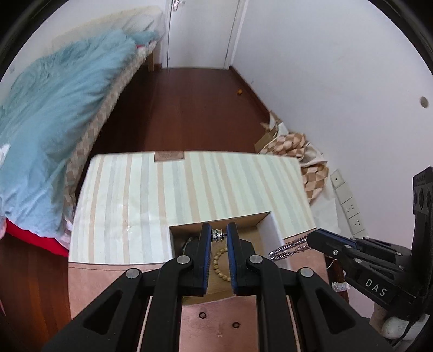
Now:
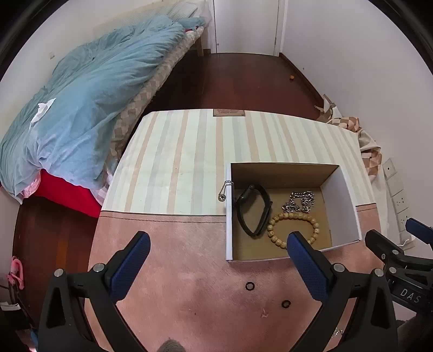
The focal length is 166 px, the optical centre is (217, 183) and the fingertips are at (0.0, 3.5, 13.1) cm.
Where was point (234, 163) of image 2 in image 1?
[171, 226]
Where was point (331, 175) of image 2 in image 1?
[264, 218]
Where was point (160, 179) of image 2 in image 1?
[113, 231]
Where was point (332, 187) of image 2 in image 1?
[266, 227]
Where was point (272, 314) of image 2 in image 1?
[226, 334]
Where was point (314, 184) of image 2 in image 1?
[251, 224]
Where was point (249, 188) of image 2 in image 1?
[188, 240]
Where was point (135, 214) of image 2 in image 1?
[99, 265]
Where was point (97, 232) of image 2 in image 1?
[71, 281]
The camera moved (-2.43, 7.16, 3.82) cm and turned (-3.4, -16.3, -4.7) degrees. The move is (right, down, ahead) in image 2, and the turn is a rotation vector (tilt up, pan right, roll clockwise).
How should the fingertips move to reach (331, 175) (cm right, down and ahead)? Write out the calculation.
Match in image 1: (264, 218)
Lens distortion: too large to triangulate
Depth ≈ 22.2 cm
Right of the camera ≈ 18.4 cm
Down from the camera ≈ -1.4 cm
From the fingertips = (right, down, depth) - fingertips = (18.4, -1.4, 22.2) - (0.0, 3.5, 13.1) = (18.4, -4.9, 9.1) cm
Between the fingers? no
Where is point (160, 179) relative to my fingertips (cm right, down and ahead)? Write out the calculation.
Match in image 1: (113, 231)
Lens distortion: too large to triangulate
Depth ≈ 28.5 cm
Right of the camera ≈ -10.2 cm
Down from the camera ≈ -0.8 cm
From the fingertips = (right, down, depth) - fingertips = (-10.2, -0.8, 28.5) - (0.0, 3.5, 13.1) = (-10.2, -4.3, 15.4) cm
Between the fingers? no
